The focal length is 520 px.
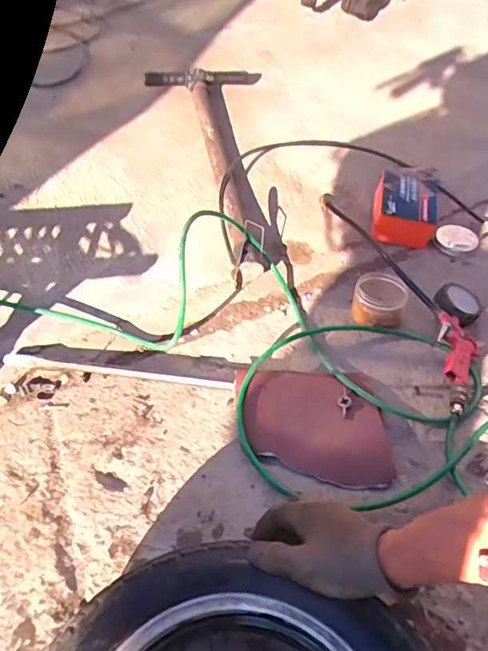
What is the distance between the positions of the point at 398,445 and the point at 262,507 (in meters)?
0.20

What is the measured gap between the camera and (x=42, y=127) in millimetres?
1081

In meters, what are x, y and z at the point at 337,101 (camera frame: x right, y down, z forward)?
(0.230, -0.553, 1.271)

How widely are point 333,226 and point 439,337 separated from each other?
1.070ft

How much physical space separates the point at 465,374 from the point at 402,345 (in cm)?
11.7

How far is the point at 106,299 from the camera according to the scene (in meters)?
0.86

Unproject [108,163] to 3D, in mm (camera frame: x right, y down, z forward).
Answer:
(-265, -316, 1006)

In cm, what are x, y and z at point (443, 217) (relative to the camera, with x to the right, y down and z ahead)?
(41.8, -22.7, 108.0)

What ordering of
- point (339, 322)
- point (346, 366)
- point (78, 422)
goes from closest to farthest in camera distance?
1. point (78, 422)
2. point (346, 366)
3. point (339, 322)

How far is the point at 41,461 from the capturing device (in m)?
0.66

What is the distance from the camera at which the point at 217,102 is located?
1162 millimetres

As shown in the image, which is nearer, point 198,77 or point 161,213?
point 161,213

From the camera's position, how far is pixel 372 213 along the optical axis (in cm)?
100.8

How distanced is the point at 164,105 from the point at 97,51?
0.984 feet

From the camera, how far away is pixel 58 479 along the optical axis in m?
0.65

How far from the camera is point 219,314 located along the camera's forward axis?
0.86 metres

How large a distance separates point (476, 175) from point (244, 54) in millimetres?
659

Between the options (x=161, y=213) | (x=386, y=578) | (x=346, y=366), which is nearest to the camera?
(x=386, y=578)

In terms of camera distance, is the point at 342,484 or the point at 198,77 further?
the point at 198,77

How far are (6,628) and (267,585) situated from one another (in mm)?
274

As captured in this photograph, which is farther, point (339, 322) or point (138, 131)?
point (138, 131)

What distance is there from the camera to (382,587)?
1.391 ft

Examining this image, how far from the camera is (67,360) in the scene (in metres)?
0.78
